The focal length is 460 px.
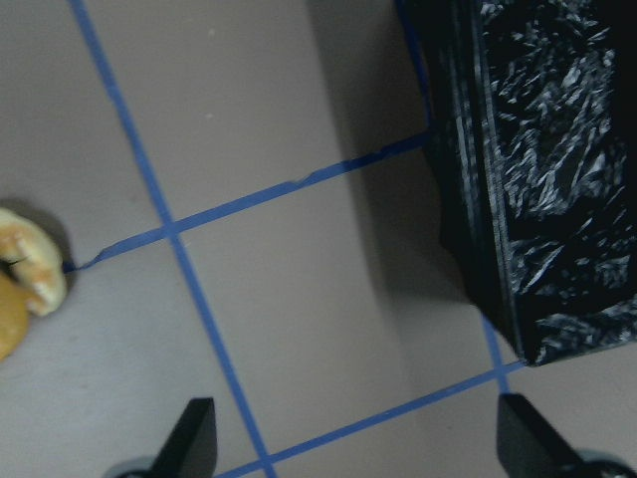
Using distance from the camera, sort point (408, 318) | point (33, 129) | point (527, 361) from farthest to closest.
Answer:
point (408, 318) → point (33, 129) → point (527, 361)

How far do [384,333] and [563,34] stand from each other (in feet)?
0.956

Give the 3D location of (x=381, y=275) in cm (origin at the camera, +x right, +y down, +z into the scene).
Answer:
(5.5, 3.1, 41.1)

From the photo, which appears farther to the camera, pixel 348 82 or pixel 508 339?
pixel 348 82

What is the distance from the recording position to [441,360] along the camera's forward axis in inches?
17.18

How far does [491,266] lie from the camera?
12.99 inches

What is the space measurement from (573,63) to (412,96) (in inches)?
5.33

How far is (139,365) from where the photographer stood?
0.402m

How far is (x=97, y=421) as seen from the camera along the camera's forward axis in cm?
40.8

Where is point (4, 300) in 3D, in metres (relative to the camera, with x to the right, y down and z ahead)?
(-0.228, 0.043, 0.333)

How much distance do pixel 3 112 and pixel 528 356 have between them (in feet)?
1.400

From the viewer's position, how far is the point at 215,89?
36.0 cm

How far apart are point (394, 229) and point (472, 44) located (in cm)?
16.6

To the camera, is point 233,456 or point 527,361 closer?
point 527,361

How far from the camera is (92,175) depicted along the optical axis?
1.192 ft

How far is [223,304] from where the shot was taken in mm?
399

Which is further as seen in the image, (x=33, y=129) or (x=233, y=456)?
(x=233, y=456)

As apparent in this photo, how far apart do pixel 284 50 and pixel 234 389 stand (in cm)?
29.3

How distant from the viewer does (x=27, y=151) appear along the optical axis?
1.161 feet

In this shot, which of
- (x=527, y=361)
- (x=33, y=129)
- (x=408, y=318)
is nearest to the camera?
(x=527, y=361)

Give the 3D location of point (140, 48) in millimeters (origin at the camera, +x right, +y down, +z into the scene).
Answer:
(-135, -145, 348)

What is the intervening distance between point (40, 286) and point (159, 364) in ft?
0.382

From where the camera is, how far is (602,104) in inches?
15.26
